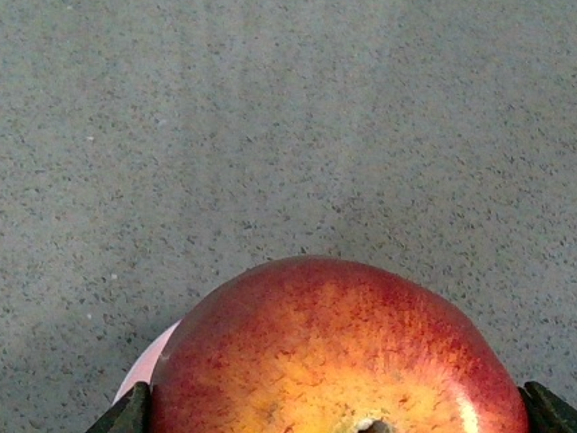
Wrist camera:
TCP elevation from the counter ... 13 cm
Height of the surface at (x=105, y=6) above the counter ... 0 cm
